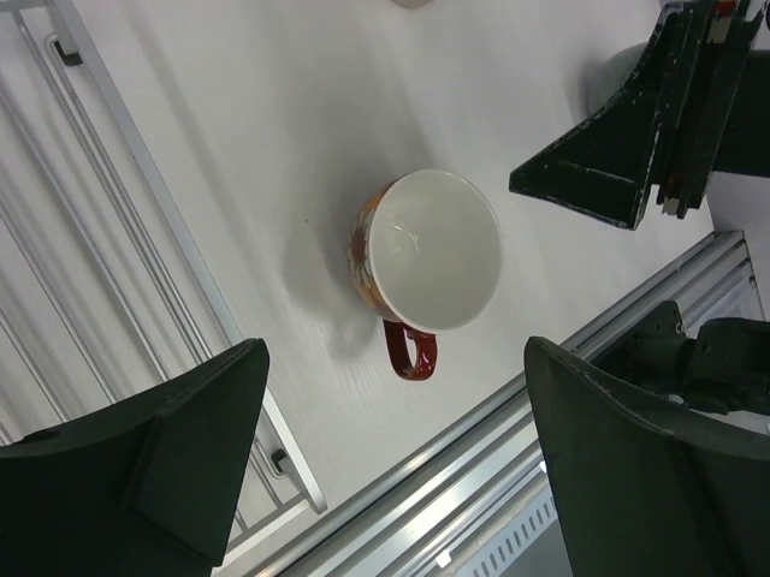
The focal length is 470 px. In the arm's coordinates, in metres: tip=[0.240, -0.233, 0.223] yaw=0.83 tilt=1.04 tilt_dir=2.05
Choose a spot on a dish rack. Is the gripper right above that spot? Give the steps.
Dish rack: at (279, 474)
Going straight down, the gripper lands at: (248, 335)
Error right in the image ≈ 0.022 m
Error up in the image ≈ -0.099 m
Image right, in the arm's axes = (cos(yaw), sin(yaw)) = (cos(0.83), sin(0.83)) = (0.675, 0.738)
Image up, in the arm's axes = (-sin(yaw), cos(yaw)) = (-0.738, 0.675)
Move = error right · image right + error up · image up = 0.022 · (0.675, 0.738) + (-0.099) · (-0.738, 0.675) = (0.088, -0.051) m
Target = tip + move = (0.240, -0.233) + (0.088, -0.051) = (0.328, -0.284) m
Distance to move = √(0.088² + (-0.051)²) = 0.102 m
Lined up (within 0.02 m)? 0.102 ≥ 0.02, so no
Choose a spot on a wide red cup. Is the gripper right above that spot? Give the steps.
Wide red cup: at (426, 245)
Going straight down, the gripper lands at: (248, 335)
Error right in the image ≈ 0.137 m
Error up in the image ≈ 0.071 m
Image right, in the arm's axes = (cos(yaw), sin(yaw)) = (cos(0.83), sin(0.83)) = (0.675, 0.738)
Image up, in the arm's axes = (-sin(yaw), cos(yaw)) = (-0.738, 0.675)
Move = error right · image right + error up · image up = 0.137 · (0.675, 0.738) + 0.071 · (-0.738, 0.675) = (0.040, 0.149) m
Target = tip + move = (0.240, -0.233) + (0.040, 0.149) = (0.280, -0.084) m
Distance to move = √(0.040² + 0.149²) = 0.154 m
Lined up (within 0.02 m)? 0.154 ≥ 0.02, so no
